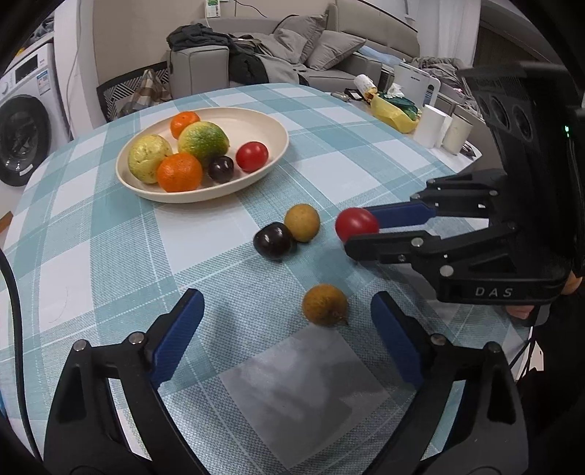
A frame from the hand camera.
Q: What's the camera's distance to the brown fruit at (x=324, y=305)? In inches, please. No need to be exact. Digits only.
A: 5
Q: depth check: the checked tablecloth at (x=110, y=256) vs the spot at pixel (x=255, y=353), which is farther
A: checked tablecloth at (x=110, y=256)
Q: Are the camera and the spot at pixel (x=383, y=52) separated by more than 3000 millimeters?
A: nope
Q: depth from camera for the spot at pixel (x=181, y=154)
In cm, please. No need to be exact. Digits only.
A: 18
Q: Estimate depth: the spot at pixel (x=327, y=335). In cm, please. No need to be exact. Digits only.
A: 13
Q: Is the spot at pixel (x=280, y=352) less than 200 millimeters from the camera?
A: yep
